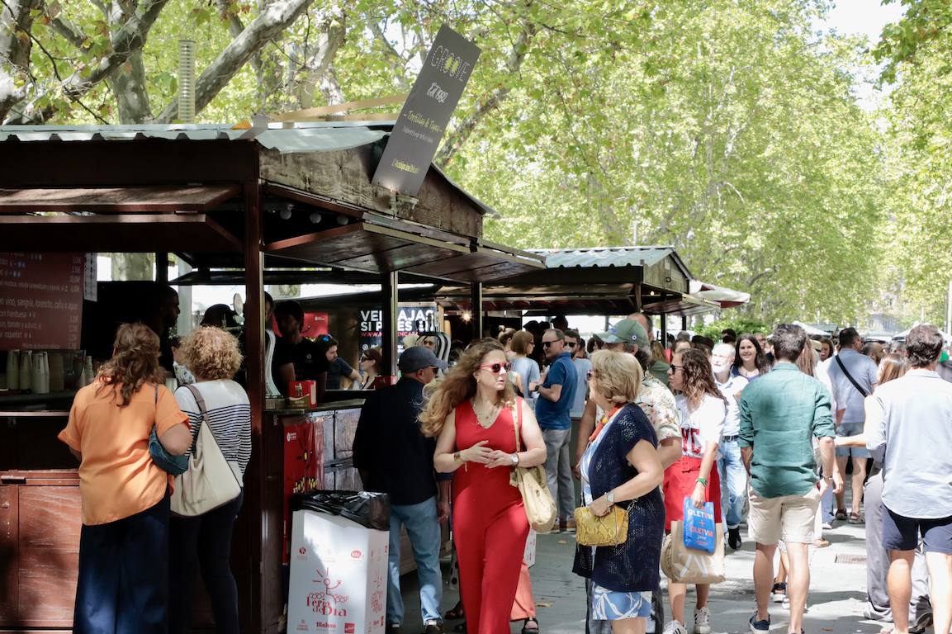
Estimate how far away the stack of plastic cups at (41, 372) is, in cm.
854.7
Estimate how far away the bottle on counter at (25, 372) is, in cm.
847.7
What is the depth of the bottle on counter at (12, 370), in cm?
838.3
